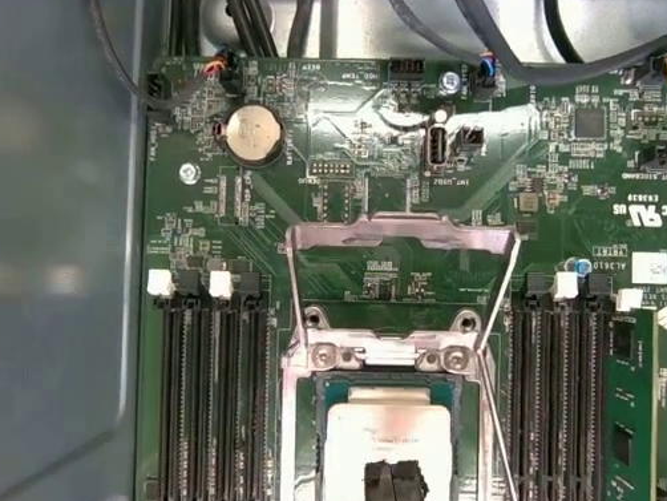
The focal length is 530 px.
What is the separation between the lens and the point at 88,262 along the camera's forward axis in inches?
6.44

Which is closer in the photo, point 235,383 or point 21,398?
point 21,398

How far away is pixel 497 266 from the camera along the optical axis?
188 millimetres

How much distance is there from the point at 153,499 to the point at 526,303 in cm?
15.0

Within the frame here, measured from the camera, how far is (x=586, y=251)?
18.7cm

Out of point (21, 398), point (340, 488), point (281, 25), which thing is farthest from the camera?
point (281, 25)

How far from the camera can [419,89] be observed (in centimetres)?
19.5

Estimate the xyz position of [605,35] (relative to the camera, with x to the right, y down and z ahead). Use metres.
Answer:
(0.108, -0.085, 0.205)

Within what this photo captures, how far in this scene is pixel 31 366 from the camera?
136 mm

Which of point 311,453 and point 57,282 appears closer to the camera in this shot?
point 57,282

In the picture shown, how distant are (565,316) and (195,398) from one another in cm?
13.4

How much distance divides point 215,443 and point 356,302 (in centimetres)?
7.1

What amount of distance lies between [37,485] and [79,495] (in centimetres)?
2.3

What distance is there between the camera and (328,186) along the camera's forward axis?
19.4cm

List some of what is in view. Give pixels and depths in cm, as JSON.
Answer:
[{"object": "black-framed socket", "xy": [319, 448], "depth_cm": 18.4}, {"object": "cpu", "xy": [380, 424], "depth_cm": 17.8}, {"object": "green stick", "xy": [630, 435], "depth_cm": 16.1}]

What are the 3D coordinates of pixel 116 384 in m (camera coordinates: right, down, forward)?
(-0.074, 0.046, 0.181)

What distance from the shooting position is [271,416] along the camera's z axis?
0.188 m

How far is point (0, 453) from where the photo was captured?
0.124 metres
